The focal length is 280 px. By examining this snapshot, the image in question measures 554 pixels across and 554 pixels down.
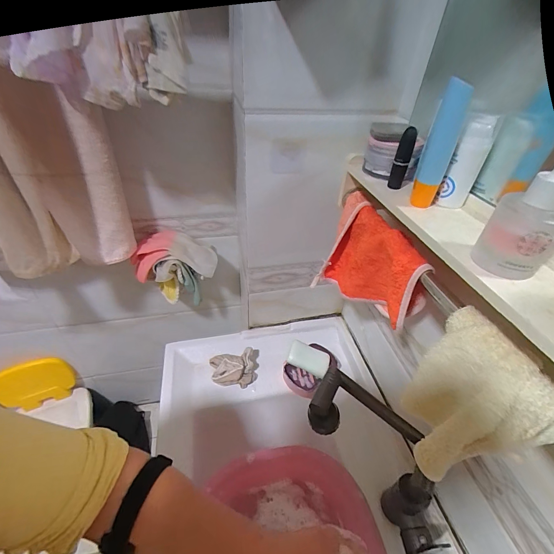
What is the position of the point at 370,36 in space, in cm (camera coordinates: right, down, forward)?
(13.1, -33.7, 39.8)

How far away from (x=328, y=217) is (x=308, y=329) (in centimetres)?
31.7

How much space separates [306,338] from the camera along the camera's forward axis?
77.6cm

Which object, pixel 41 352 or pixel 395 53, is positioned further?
pixel 41 352

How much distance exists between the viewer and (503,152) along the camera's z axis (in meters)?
0.33

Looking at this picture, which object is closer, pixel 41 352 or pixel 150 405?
pixel 41 352

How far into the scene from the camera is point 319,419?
429mm

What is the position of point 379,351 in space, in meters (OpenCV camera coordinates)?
(0.312, 0.229, 0.866)

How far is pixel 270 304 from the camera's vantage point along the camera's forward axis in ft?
2.37

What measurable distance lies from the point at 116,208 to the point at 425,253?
2.049 ft

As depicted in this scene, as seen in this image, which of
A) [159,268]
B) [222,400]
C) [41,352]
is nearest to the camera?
[222,400]

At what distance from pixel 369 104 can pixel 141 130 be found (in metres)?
0.45

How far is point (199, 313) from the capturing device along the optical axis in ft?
3.48

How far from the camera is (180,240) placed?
78.3 centimetres

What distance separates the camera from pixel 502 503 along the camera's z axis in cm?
36.8

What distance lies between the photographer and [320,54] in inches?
14.31

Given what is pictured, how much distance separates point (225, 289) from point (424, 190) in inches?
30.48

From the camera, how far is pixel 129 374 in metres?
1.19

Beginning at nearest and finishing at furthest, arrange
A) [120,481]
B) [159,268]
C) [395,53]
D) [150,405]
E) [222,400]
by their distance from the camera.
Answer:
[120,481] → [395,53] → [222,400] → [159,268] → [150,405]

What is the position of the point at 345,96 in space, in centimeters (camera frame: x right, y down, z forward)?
(11.0, -28.9, 45.4)

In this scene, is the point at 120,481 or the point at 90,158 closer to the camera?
the point at 120,481

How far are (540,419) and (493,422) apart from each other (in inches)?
1.49

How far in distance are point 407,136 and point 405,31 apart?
19.1 centimetres
